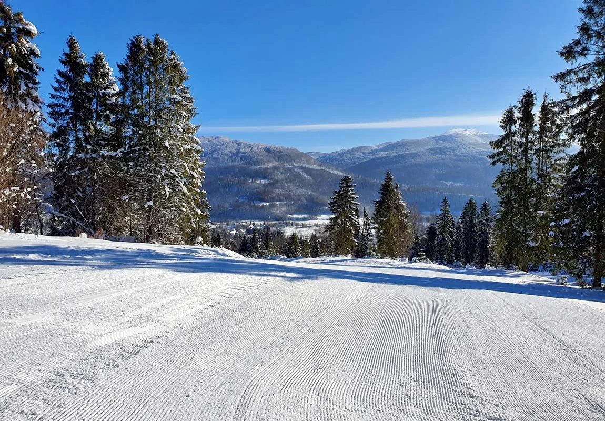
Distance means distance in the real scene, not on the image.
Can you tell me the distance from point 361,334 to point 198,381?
1714 mm

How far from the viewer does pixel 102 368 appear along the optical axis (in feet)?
6.89

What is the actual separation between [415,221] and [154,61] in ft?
171

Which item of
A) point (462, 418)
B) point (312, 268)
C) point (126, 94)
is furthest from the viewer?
point (126, 94)

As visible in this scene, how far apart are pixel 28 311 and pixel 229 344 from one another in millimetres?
1967

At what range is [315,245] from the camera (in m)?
55.5

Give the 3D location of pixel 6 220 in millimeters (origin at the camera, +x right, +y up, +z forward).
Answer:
(-13402, -441, 15094)

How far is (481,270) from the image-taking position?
16.3 meters

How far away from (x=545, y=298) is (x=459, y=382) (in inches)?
220

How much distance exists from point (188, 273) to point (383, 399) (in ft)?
14.2

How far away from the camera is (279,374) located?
2.25 meters

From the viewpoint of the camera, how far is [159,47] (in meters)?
16.9

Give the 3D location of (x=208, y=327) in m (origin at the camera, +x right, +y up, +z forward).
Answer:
(-0.86, -1.06, 3.04)

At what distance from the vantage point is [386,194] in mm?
33938

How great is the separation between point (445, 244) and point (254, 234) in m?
30.0

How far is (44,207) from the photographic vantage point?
17.1 metres

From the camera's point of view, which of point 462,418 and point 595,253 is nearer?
point 462,418

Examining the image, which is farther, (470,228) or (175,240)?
(470,228)

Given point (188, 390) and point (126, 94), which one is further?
point (126, 94)

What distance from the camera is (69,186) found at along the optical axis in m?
17.7

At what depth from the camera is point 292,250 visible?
53.8 meters

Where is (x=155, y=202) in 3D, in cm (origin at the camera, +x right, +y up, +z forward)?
(-733, 41, 1662)

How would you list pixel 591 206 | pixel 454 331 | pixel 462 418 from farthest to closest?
1. pixel 591 206
2. pixel 454 331
3. pixel 462 418
